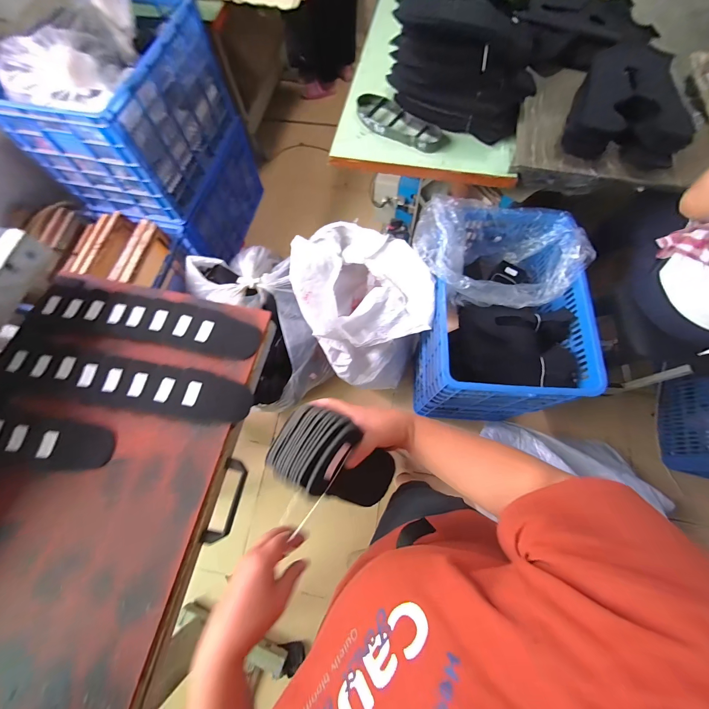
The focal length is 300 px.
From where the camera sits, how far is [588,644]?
0.155 metres

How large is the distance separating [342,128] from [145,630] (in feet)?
3.888

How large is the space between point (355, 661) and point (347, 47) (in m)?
2.594

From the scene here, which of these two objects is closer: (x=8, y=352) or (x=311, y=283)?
(x=8, y=352)

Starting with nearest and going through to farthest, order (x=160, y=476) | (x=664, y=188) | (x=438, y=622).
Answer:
1. (x=438, y=622)
2. (x=160, y=476)
3. (x=664, y=188)

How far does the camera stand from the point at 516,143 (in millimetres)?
791

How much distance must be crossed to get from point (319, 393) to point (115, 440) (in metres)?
0.858

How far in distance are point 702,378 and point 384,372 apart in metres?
1.182

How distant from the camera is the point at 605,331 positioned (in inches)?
47.25

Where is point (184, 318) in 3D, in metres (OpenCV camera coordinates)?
(-0.344, -0.073, 0.606)

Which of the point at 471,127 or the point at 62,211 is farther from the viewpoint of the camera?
the point at 62,211

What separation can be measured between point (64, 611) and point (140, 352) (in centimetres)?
41.4

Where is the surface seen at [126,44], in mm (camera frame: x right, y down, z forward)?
(-770, -1045, 1013)

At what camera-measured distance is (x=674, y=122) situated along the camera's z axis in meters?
0.684

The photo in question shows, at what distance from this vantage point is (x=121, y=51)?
1023mm

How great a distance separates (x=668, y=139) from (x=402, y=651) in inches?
43.70

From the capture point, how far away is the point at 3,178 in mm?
1190

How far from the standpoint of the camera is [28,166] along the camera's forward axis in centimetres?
127.0

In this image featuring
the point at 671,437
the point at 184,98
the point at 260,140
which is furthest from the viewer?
the point at 260,140

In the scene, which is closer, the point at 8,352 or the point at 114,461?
the point at 114,461

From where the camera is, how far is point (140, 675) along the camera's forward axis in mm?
426

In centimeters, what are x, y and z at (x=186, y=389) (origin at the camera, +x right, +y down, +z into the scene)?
(-31.2, 6.5, 55.6)

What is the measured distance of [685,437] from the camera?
115.8cm
